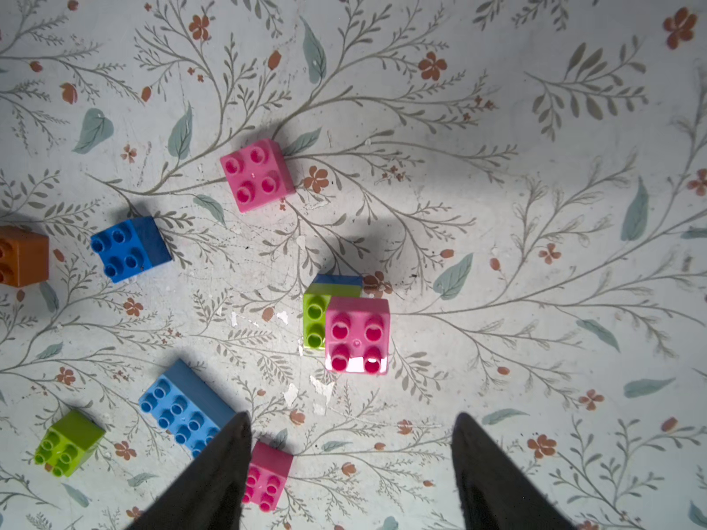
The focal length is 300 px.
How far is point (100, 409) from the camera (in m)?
0.241
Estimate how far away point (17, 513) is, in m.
0.273
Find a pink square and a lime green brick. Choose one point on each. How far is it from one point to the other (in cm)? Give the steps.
Pink square: pixel (254, 166), depth ≈ 17.2 cm
Lime green brick: pixel (68, 444), depth ≈ 22.7 cm
Difference across the image ≈ 24.4 cm
Depth difference = 22.7 - 17.2 = 5.5 cm
Distance = √(difference across the image² + depth difference²) = √(24.4² + 5.5²) = 25.0 cm
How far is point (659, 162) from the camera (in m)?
0.171
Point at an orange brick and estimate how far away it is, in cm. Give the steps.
Position in the image: (9, 251)
Edges: (8, 226), (8, 285)
Size in pixels = 285 - 226 = 59 px
True size ≈ 3.8 cm
Distance = focal length · true size / size in pixels = 300 · 3.8 / 59 = 19.3 cm
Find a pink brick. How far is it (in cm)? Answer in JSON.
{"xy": [268, 470], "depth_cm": 21.8}
